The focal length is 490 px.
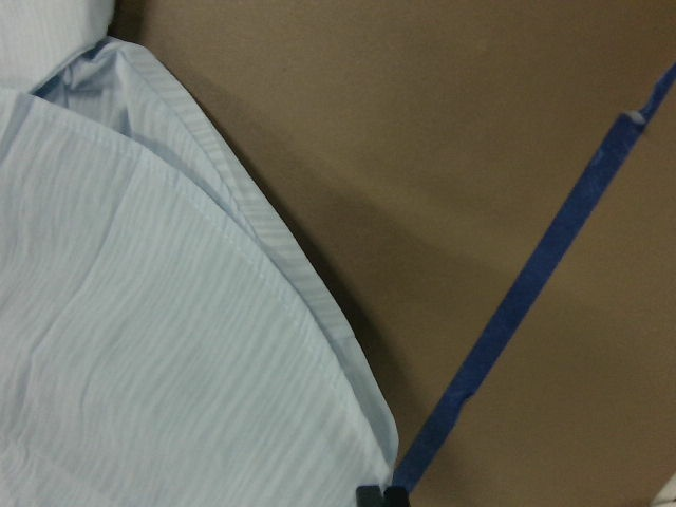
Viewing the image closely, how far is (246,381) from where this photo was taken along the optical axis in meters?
0.192

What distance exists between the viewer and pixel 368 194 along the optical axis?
196 mm

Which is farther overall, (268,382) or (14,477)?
(14,477)

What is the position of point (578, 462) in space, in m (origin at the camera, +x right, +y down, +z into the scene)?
(0.091, 0.080, 0.186)

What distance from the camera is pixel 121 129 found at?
0.215 metres

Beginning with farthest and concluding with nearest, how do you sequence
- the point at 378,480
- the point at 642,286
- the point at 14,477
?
the point at 14,477
the point at 642,286
the point at 378,480

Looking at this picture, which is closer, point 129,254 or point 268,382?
point 268,382

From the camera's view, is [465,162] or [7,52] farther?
[7,52]

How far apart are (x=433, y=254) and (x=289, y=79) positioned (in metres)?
0.091

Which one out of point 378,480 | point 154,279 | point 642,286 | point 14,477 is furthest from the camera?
point 14,477

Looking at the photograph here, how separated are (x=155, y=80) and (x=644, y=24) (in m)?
0.191

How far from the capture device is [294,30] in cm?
19.7

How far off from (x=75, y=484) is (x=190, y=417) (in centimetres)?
7.7

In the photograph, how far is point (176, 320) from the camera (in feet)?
0.673

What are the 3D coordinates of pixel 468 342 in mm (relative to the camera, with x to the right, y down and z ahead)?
(51, 36, 192)

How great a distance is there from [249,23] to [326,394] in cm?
15.0

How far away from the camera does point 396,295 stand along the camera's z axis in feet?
0.645

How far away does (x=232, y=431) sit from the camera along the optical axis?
7.60 inches

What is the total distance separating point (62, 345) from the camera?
223 mm

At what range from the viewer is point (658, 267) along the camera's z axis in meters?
0.175

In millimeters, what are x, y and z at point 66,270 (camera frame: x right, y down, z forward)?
(-125, 9, 223)

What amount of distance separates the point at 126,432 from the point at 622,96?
240mm

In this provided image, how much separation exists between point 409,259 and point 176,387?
11.0 cm
